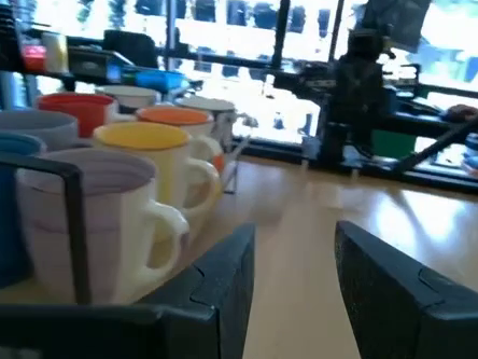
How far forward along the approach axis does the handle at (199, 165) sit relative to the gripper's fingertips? roughly 0.206 m
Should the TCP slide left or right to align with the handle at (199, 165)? left
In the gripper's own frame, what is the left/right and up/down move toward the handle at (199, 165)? 0.067 m left, then 0.047 m down
